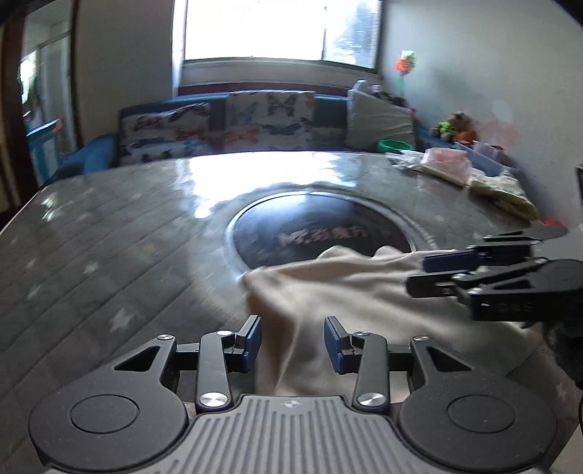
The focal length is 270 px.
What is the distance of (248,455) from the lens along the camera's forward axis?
0.043 meters

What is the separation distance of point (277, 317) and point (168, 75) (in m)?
2.030

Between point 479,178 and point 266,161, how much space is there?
1.809ft

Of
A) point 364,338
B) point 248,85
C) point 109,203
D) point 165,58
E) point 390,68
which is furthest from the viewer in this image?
point 390,68

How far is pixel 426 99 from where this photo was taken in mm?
1916

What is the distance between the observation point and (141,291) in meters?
0.233

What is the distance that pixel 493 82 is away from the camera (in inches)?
47.83

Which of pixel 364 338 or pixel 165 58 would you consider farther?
pixel 165 58

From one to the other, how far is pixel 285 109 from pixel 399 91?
1408 millimetres

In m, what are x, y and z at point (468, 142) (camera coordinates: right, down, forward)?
(1.294, -0.838, 1.559)

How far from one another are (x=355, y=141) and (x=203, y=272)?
1.892 m

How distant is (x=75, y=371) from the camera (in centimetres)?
15.2

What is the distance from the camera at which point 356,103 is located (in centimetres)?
178.6

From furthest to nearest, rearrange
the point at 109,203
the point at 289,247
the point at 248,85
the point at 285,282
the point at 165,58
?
the point at 248,85 > the point at 165,58 > the point at 109,203 > the point at 289,247 > the point at 285,282

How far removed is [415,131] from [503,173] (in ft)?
5.395

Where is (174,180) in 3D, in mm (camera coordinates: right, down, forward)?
(-214, -136, 443)

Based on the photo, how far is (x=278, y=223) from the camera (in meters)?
0.352

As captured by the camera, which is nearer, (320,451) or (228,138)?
(320,451)

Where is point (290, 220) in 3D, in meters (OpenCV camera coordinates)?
(-0.003, -0.048, 0.361)

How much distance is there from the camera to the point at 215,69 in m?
1.939

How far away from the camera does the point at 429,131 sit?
192.1cm

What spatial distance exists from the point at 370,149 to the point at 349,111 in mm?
345

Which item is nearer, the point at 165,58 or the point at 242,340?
the point at 242,340
